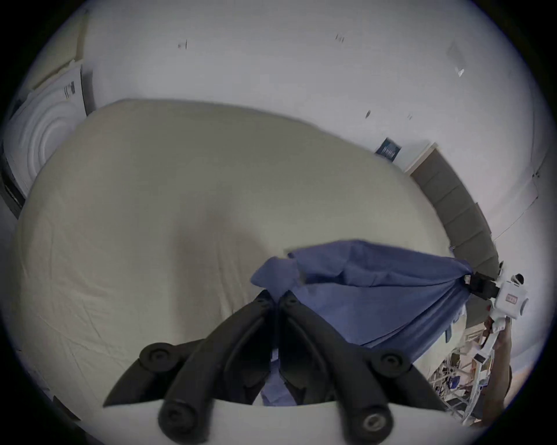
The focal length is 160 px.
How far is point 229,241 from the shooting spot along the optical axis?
28.1cm

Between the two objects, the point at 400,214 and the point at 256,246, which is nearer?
the point at 256,246

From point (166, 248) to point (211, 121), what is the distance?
46.6 cm

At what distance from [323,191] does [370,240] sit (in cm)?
19.0

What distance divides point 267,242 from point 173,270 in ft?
0.570

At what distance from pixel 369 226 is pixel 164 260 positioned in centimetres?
50.9

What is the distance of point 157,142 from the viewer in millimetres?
343

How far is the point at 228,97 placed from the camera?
595 mm

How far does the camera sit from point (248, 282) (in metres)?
0.257

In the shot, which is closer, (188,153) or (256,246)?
(256,246)

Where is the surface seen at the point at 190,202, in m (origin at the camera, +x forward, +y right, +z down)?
(0.292, -0.174, -0.040)

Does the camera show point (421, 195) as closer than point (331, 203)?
No

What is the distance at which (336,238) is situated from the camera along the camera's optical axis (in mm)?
370

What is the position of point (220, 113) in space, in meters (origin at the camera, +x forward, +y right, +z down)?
(0.523, -0.226, -0.428)

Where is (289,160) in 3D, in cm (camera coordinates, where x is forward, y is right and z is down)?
(47.2, 3.3, -18.8)

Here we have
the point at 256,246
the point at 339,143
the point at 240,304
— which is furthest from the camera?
the point at 339,143

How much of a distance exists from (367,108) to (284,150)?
613mm

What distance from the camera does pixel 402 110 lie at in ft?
2.029

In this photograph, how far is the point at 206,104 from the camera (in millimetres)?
544

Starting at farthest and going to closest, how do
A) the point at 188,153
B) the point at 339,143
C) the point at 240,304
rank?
the point at 339,143 → the point at 188,153 → the point at 240,304

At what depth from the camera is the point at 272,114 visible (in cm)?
65.5

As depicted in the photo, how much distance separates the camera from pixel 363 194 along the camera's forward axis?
0.521m

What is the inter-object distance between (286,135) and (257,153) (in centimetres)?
20.6
